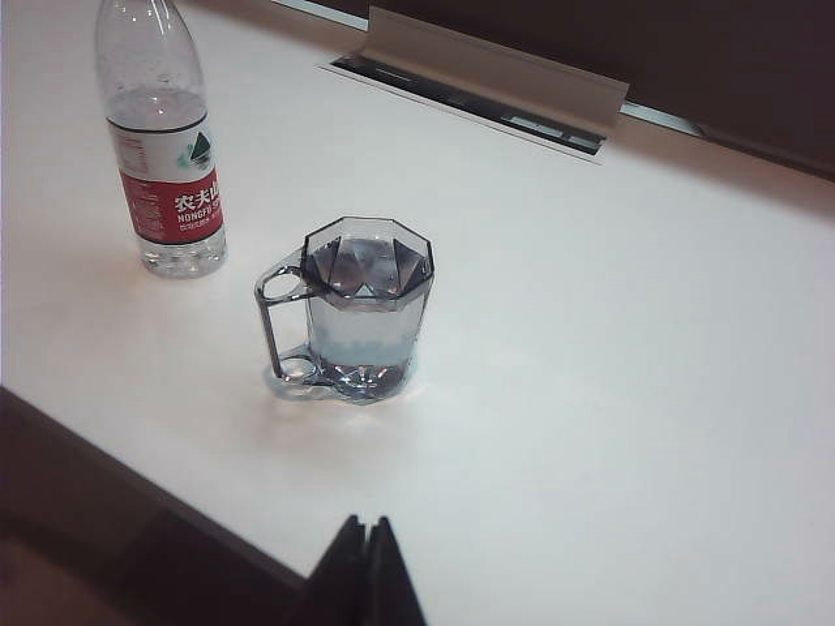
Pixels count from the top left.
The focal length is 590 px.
If the items were listed from top to bottom as they appear in the image, would the bottle at (146,55) come after the handle? Answer: no
If you rotated this photo by 180 degrees, would the bottle at (146,55) be the higher of the two, compared with the handle? Answer: no
If this image were projected onto a thin translucent screen, which side of the handle would the bottle at (146,55) seem to be on, left or right, to someone standing beside the projector? Answer: left
If the camera image is displayed rotated a half-turn, which side, left or right, would the mug be on relative to the bottle at (146,55)? Answer: left
